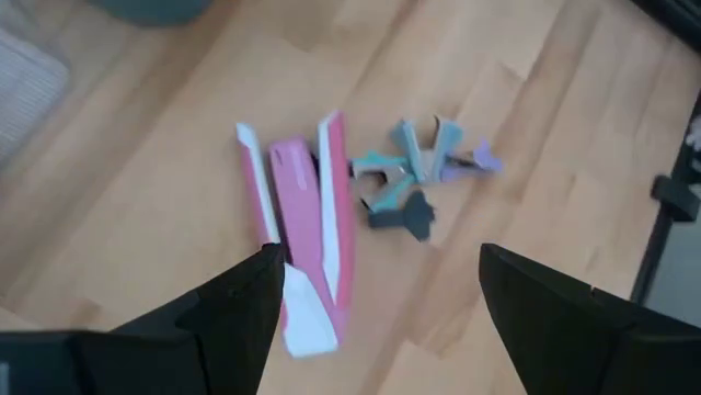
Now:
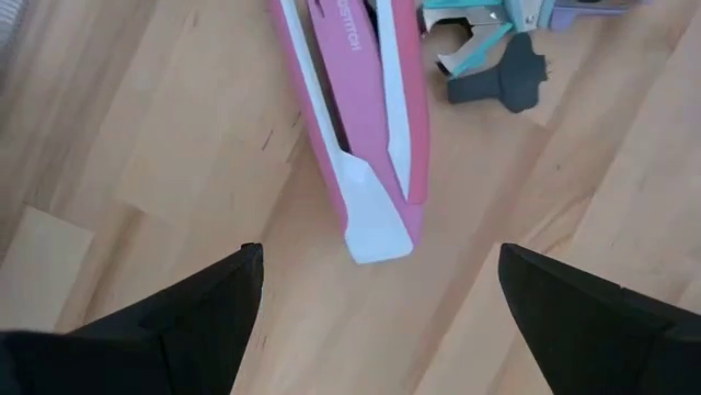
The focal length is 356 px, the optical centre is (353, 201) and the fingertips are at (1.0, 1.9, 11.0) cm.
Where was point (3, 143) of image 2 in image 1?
out of view
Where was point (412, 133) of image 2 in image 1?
[341, 252]
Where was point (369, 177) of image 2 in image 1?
[307, 286]
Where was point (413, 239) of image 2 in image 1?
[338, 337]
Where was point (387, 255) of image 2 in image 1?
[316, 349]
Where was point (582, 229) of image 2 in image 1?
[468, 332]
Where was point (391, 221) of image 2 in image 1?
[322, 322]
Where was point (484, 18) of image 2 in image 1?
[395, 171]
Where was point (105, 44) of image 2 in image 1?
[95, 164]
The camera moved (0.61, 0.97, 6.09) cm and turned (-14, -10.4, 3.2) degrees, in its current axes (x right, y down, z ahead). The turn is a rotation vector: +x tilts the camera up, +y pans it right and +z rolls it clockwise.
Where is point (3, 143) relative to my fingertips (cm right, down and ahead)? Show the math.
Match in image 1: out of view, so can't triangulate
Depth: about 20.7 cm
Right of the camera: about -20.6 cm
Down from the camera: about -3.4 cm
From the fingertips = (right, down, depth) - fingertips = (-20.6, -3.4, 20.7) - (1.0, 1.9, 11.0) = (-21.6, -5.3, 9.7) cm
Between the fingers? no
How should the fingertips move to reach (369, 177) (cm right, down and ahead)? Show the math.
Match in image 1: (307, 286)
Lens distortion: small
Corrected for the turn = (307, 286) rotated by (14, 10.4, -3.2) degrees = (375, 198)
Disparity in y = 198 - 177 = 21 px
Pixels from centre = 198 - 201 = -3 px
Depth = (focal length * move down - pixels from centre * move ahead) / disparity = (356 * 0.97 - (-3) * 6.09) / 21 = (345.32 - (-18.27)) / 21 = 363.59 / 21 = 17.3 cm
Right of the camera = (x - centre x) * depth / focal length = (369 - 353) * 17.3 / 356 = 0.8 cm
Down from the camera = (y - centre y) * depth / focal length = (177 - 201) * 17.3 / 356 = -1.2 cm
From the fingertips = (right, down, depth) - fingertips = (0.8, -1.2, 17.3) - (1.0, 1.9, 11.0) = (-0.2, -3.1, 6.3) cm
Between the fingers? no
